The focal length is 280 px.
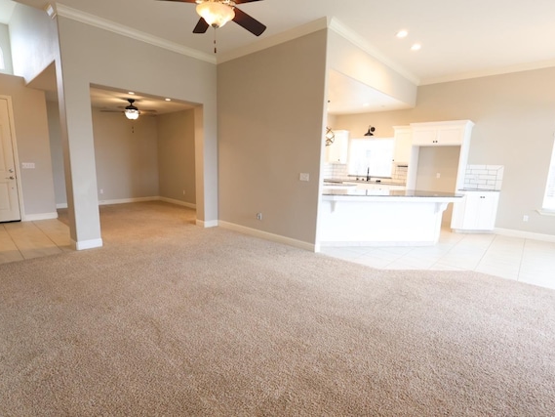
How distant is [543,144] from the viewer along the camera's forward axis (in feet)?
17.4

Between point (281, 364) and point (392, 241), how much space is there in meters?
3.51

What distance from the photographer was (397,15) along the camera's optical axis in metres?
3.62

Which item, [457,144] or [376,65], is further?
[457,144]

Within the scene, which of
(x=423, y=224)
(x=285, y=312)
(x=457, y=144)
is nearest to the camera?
(x=285, y=312)

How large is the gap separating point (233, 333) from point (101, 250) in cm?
287

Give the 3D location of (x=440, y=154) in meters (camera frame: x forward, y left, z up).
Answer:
(6.43, -3.61, 1.19)

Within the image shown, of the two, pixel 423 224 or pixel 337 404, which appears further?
pixel 423 224

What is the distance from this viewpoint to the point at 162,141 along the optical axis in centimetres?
867

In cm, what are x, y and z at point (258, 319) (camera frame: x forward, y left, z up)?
(239, 16, -94)

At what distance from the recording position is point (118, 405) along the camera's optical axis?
1.50m

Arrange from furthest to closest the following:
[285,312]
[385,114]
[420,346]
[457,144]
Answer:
[385,114]
[457,144]
[285,312]
[420,346]

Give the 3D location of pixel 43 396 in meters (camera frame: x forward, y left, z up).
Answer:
(1.53, 1.29, -1.04)

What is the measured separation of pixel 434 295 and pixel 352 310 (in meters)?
1.01

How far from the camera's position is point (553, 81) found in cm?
515

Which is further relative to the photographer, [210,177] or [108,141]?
[108,141]

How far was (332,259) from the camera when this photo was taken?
3.98 metres

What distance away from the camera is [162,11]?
3.58m

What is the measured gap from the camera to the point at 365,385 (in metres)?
1.73

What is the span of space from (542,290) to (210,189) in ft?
16.3

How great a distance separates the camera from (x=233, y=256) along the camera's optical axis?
3966 millimetres

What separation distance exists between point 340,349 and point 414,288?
1.50 m

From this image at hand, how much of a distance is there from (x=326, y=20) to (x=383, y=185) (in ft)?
14.0
